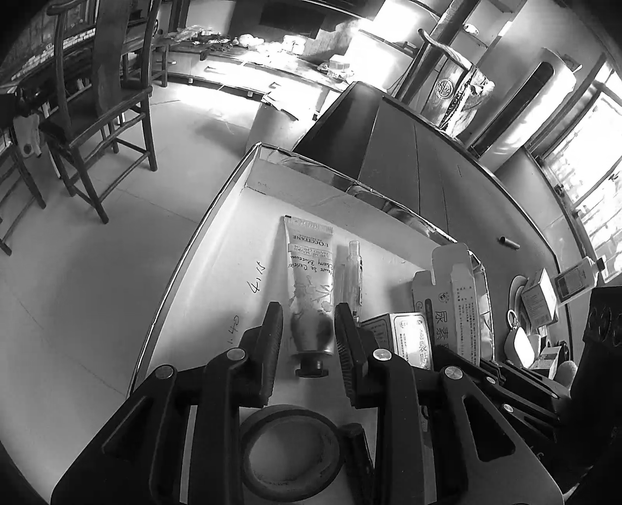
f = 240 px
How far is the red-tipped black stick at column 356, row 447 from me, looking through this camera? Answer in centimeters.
Approx. 10.0 cm.
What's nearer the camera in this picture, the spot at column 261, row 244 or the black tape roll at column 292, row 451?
The black tape roll at column 292, row 451.
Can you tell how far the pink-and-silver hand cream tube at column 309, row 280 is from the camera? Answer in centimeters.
Approx. 13.6 cm.
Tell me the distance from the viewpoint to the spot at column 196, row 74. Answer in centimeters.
Approx. 136.9 cm.
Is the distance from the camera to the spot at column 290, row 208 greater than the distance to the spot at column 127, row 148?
No.
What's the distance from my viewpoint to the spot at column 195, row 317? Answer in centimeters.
Approx. 11.3 cm.
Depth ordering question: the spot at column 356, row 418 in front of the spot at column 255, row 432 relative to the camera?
No.
